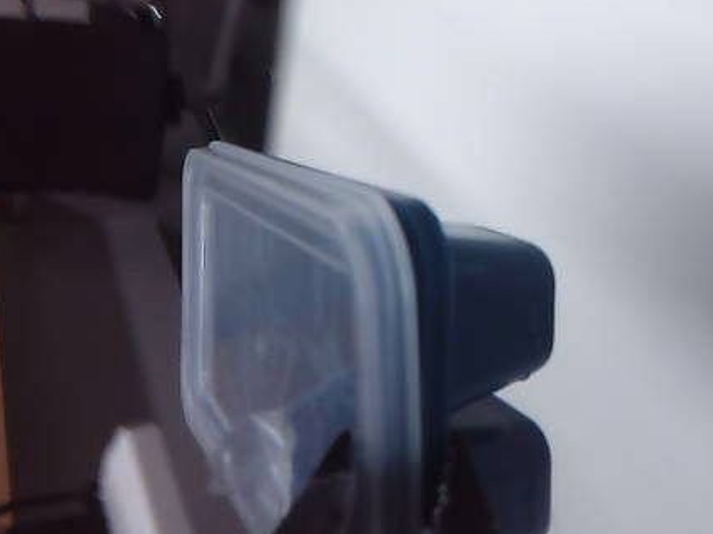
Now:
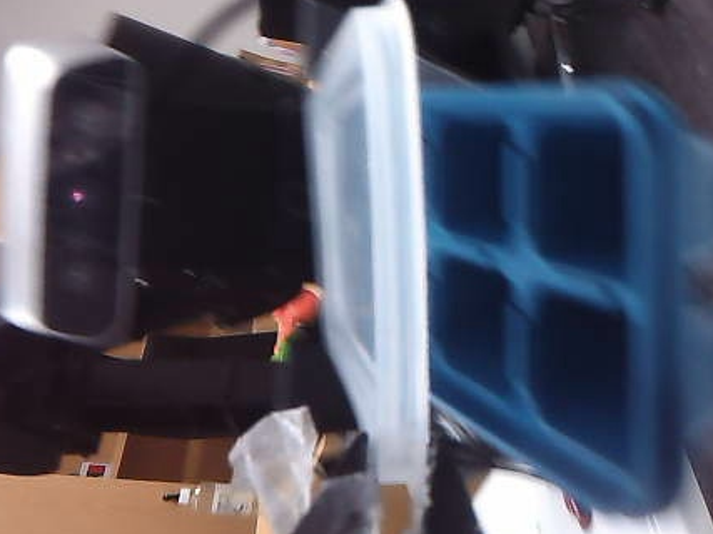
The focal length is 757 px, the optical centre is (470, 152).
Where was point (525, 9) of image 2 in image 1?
[175, 107]
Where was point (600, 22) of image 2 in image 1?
[261, 101]
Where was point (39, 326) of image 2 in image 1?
out of view
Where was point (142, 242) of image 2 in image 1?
out of view
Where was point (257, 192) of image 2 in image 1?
out of view
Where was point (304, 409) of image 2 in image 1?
out of view
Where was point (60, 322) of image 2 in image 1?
moved
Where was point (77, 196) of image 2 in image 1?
out of view
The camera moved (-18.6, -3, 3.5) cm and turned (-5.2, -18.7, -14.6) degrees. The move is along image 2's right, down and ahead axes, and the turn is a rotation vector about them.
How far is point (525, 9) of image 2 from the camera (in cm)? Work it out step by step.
Same point in image 1: (175, 107)
Lens distortion: small
Corrected for the turn = (175, 107) rotated by (5.2, 18.7, 14.6) degrees = (459, 4)
Parallax in x = 459 − 525 = -66 px
Pixels from centre = 459 − 470 = -11 px
Depth = (focal length × move right − pixels from centre × move ahead) ÷ parallax = (757 × (-18.6) − (-11) × 3.5) ÷ (-66) = (-14080.2 − (-38.5)) ÷ (-66) = -14041.7 ÷ (-66) = 212.8 cm
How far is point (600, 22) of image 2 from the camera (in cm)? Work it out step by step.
Same point in image 1: (261, 101)
Lens distortion: small
Corrected for the turn = (261, 101) rotated by (5.2, 18.7, 14.6) degrees = (538, 15)
Parallax in x = 538 − 600 = -62 px
Pixels from centre = 538 − 470 = 68 px
Depth = (focal length × move right − pixels from centre × move ahead) ÷ parallax = (757 × (-18.6) − 68 × 3.5) ÷ (-62) = (-14080.2 − 238) ÷ (-62) = -14318.2 ÷ (-62) = 230.9 cm
